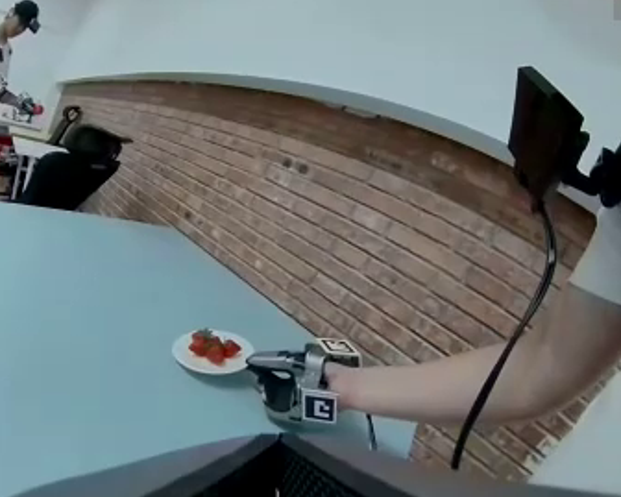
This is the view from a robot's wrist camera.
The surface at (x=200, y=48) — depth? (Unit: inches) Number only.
42.2
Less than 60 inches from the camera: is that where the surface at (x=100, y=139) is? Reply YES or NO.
YES
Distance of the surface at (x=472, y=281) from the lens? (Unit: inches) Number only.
26.2
